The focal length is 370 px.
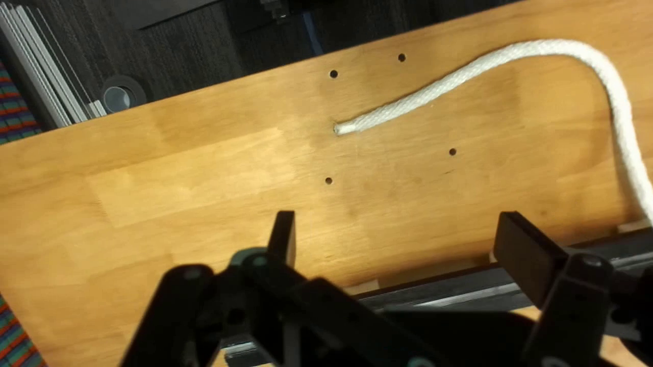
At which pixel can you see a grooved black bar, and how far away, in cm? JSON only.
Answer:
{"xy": [443, 287], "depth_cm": 46.8}

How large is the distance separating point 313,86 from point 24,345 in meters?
0.64

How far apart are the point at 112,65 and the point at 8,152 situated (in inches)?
32.22

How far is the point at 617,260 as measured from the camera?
448 mm

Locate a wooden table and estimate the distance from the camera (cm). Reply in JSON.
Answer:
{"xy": [204, 188], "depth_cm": 49.4}

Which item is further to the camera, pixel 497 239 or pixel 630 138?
pixel 630 138

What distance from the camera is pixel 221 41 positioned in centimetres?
114.9

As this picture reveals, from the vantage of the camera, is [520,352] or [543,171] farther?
[543,171]

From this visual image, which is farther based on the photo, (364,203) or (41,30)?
(41,30)

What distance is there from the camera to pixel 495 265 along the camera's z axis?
0.47m

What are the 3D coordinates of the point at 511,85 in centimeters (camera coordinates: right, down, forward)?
(21.6, -11.8, 44.1)

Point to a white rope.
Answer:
(540, 47)

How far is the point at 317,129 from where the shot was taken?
464 millimetres

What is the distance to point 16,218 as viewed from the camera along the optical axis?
1.691 ft

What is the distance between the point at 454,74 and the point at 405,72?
0.06 metres

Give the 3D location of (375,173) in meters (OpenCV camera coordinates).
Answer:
(0.061, -0.016, 0.480)

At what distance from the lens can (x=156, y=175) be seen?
48.9cm

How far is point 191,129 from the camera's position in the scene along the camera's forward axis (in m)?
0.47

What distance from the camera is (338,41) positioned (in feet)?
3.76

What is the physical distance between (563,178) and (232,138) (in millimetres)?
422
